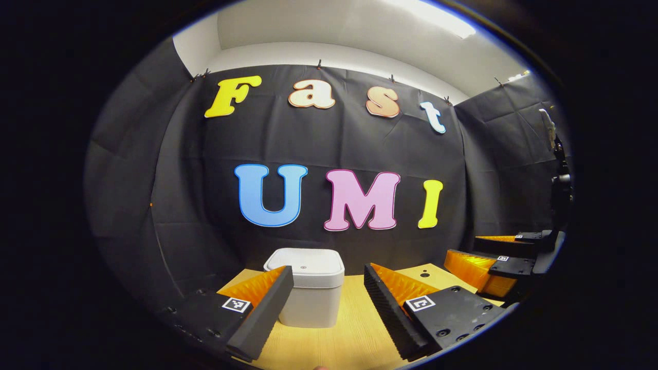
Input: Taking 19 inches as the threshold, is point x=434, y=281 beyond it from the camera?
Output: yes
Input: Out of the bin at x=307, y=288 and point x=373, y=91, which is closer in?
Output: the bin at x=307, y=288
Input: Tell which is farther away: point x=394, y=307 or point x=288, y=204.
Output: point x=288, y=204
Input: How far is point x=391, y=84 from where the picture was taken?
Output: around 31.0 inches
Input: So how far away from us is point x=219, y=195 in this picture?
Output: around 25.8 inches
